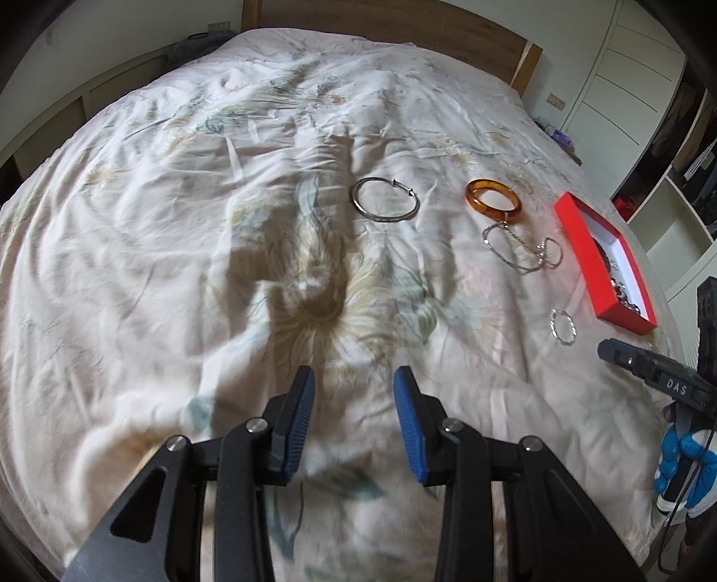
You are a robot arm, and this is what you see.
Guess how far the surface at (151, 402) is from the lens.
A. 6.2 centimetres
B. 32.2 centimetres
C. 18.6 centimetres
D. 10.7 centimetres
D
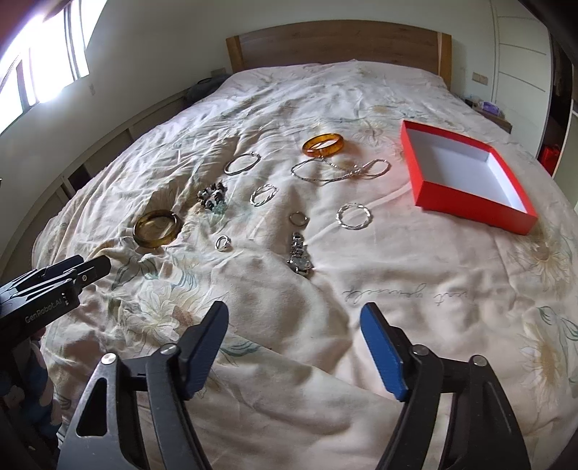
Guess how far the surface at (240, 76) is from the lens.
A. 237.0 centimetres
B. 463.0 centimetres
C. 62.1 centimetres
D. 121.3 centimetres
D
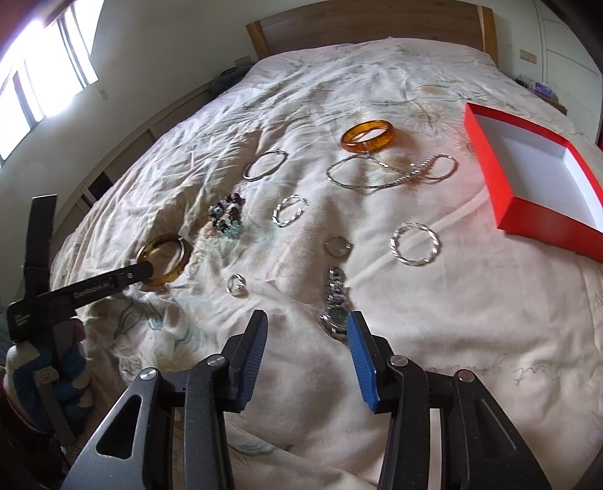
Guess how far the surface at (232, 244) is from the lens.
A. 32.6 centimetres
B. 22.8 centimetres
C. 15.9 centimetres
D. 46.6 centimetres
B
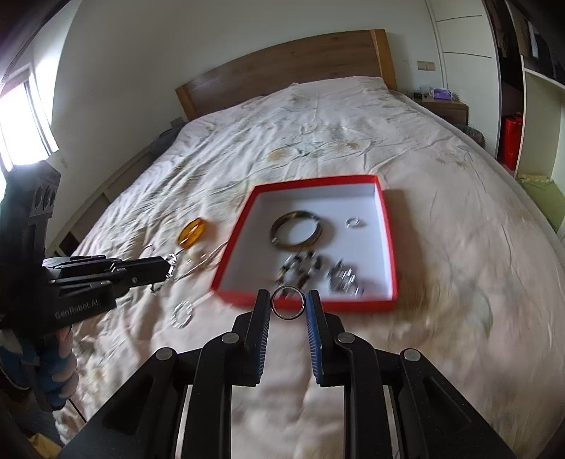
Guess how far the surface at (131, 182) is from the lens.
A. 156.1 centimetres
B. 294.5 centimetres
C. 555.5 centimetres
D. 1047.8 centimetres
A
